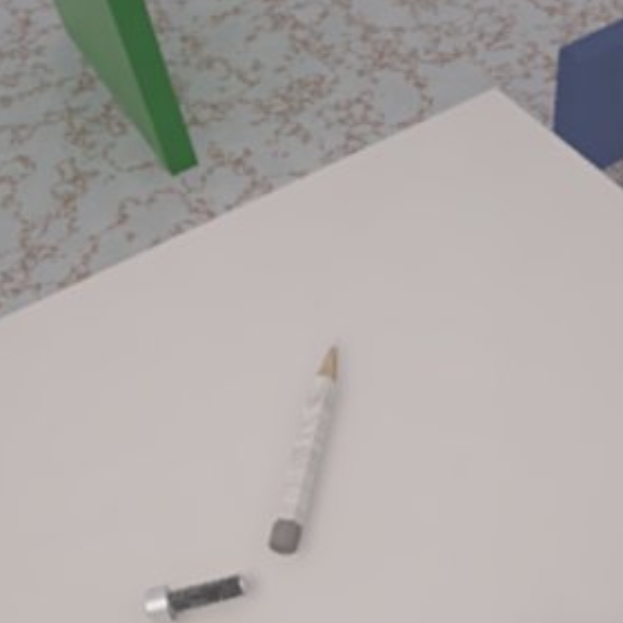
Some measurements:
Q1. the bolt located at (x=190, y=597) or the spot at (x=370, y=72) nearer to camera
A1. the bolt located at (x=190, y=597)

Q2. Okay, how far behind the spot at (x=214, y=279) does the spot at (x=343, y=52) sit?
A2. 182.0 cm

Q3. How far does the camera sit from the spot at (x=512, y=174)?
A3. 39.6 cm

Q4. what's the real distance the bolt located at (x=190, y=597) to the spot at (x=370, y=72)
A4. 197.4 cm

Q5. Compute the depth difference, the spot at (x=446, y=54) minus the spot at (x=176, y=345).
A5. 177.1 cm

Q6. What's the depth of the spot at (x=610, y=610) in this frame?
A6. 25.4 cm

